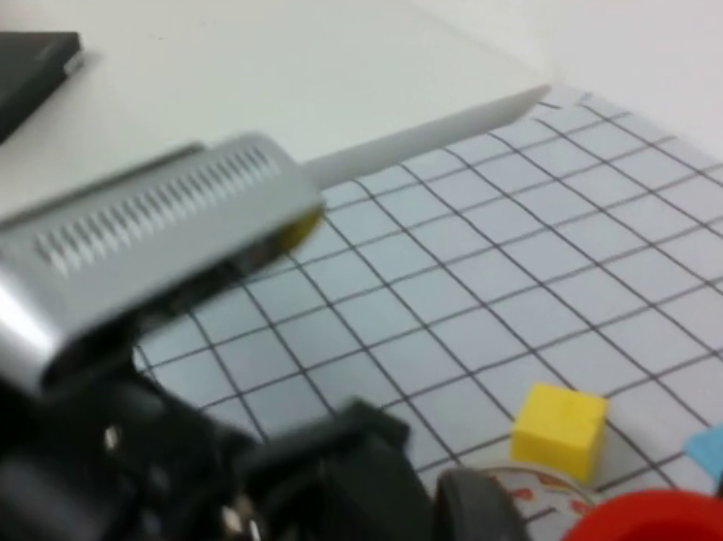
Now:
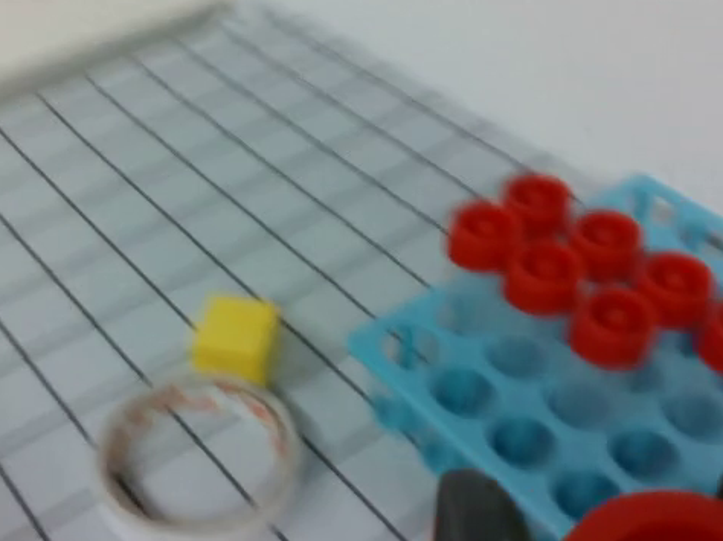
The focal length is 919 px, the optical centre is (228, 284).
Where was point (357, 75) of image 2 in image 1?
[689, 172]
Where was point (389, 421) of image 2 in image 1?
out of view
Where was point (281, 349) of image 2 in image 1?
[607, 451]
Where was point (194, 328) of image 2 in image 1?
[512, 418]
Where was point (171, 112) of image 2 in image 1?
[487, 202]
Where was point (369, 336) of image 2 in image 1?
[707, 447]
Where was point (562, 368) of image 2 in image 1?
out of view
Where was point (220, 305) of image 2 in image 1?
[543, 396]
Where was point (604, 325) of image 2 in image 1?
out of view
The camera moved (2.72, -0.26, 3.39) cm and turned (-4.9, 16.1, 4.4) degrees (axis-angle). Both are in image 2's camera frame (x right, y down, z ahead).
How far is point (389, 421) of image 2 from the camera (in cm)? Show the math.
Same point in image 1: out of view, so can't triangulate
Estimated depth ~ 40.2 cm
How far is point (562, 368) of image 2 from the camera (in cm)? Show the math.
Same point in image 1: out of view, so can't triangulate
Estimated depth ~ 36.2 cm
